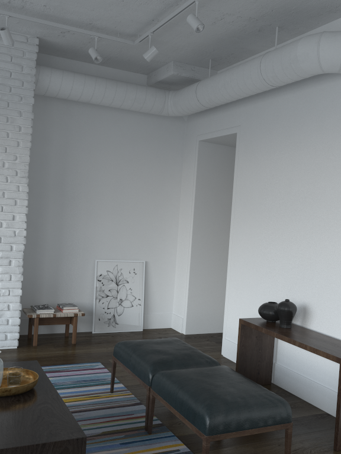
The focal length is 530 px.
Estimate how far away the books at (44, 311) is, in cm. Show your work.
Edge pixels: (34, 311), (54, 310)
Actual span ≈ 22.2 cm
Span in pixels = √((54 - 34)² + (311 - 310)²) = 20 px
Depth = focal length · actual span / span in pixels = 530 · 22.2 / 20 = 588.3 cm
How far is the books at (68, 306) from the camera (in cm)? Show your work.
Edge pixels: (57, 307), (77, 306)
Actual span ≈ 23.0 cm
Span in pixels = √((77 - 57)² + (307 - 306)²) = 20 px
Depth = focal length · actual span / span in pixels = 530 · 23.0 / 20 = 609.5 cm
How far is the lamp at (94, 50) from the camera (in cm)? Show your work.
Edge pixels: (95, 36), (101, 62)
Actual span ≈ 24.8 cm
Span in pixels = √((101 - 95)² + (62 - 36)²) = 27 px
Depth = focal length · actual span / span in pixels = 530 · 24.8 / 27 = 486.8 cm
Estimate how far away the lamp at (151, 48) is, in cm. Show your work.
Edge pixels: (152, 32), (145, 59)
Actual span ≈ 25.9 cm
Span in pixels = √((152 - 145)² + (59 - 32)²) = 28 px
Depth = focal length · actual span / span in pixels = 530 · 25.9 / 28 = 490.2 cm
